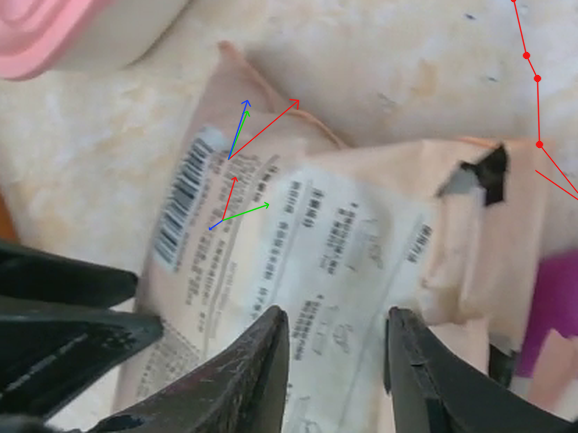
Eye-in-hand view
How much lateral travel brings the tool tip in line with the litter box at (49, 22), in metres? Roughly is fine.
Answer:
0.16 meters left
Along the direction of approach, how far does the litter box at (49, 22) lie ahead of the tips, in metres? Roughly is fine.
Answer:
0.20 meters
